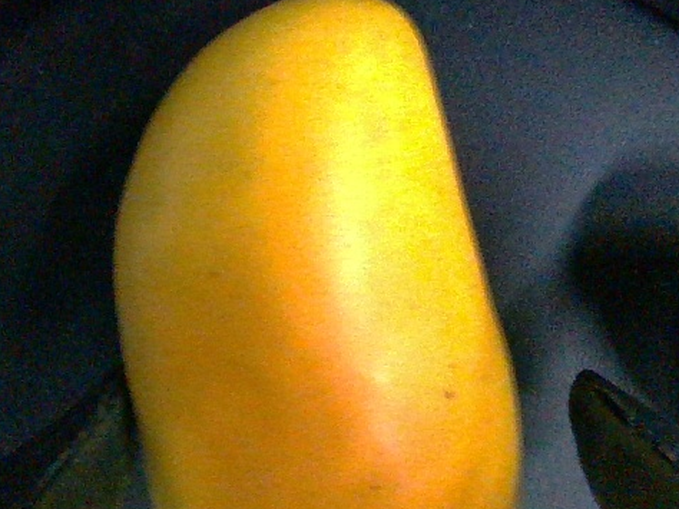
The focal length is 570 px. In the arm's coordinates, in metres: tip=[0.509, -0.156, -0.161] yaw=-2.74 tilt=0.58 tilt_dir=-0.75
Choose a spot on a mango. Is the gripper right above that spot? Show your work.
Mango: pixel (308, 281)
Going straight down, the gripper lands at: (353, 387)
Offset right in the picture ≈ 0.000 m
Offset up in the picture ≈ 0.020 m
Picture right, in the arm's axes = (cos(yaw), sin(yaw)) = (cos(-2.74), sin(-2.74)) = (-0.920, -0.391)
Picture up, in the arm's axes = (-sin(yaw), cos(yaw)) = (0.391, -0.920)
Move = offset right × picture right + offset up × picture up = 0.000 × (-0.920, -0.391) + 0.020 × (0.391, -0.920) = (0.008, -0.018) m
New position = tip + move = (0.509, -0.156) + (0.008, -0.018) = (0.517, -0.174) m
Length of the move = √(0.008² + (-0.018)²) = 0.01970 m
Lined up (within 0.02 m)? 0.01970 < 0.02, so yes
